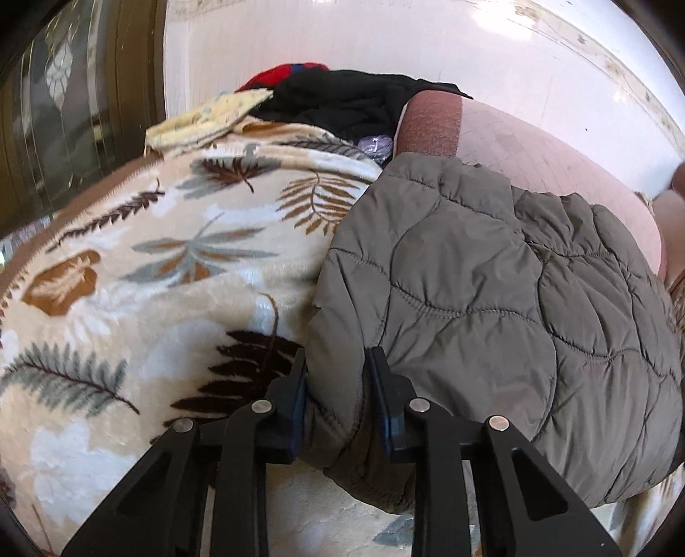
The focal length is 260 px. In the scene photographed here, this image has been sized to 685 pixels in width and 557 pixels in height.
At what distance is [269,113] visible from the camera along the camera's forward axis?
48.4 cm

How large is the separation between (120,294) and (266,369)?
0.544 ft

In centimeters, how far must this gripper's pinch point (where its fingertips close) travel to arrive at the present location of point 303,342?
6.3

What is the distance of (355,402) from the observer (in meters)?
0.10

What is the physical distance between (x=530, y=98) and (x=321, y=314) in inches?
30.12

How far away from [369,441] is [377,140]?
49.8 centimetres

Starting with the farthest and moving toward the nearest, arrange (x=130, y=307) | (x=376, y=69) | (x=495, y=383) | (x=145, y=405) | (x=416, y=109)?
(x=376, y=69)
(x=416, y=109)
(x=130, y=307)
(x=145, y=405)
(x=495, y=383)

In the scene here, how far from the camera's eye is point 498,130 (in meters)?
0.34

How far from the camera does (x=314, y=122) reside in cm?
43.0

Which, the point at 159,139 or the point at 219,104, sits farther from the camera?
the point at 219,104

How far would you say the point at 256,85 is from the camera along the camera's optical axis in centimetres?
51.2

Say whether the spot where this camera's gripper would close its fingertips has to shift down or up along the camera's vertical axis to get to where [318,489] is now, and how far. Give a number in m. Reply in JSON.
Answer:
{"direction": "down", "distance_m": 0.084}

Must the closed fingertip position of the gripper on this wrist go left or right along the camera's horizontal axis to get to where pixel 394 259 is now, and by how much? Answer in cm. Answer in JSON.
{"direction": "right", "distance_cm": 2.9}

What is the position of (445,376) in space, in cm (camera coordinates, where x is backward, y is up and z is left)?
(-10.0, -3.7, -4.3)

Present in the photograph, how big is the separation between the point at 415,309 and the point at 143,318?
180 millimetres

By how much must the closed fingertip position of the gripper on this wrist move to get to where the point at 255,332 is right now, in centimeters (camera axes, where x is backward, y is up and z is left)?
(-4.2, 0.4, 5.9)

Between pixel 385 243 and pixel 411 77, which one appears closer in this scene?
pixel 385 243

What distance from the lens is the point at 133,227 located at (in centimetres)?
26.7

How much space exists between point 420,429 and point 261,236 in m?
0.25

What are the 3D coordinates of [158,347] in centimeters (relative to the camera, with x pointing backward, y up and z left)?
(-13.5, -3.8, 11.6)

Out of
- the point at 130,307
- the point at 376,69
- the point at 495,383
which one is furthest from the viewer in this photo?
the point at 376,69

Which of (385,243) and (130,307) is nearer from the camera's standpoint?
(385,243)

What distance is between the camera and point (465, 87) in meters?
0.47

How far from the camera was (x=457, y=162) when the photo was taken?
0.18m

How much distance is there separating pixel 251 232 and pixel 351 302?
0.653 feet

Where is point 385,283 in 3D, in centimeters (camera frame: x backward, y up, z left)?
(-13.3, 0.2, -2.3)

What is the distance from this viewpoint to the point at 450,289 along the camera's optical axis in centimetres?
12.6
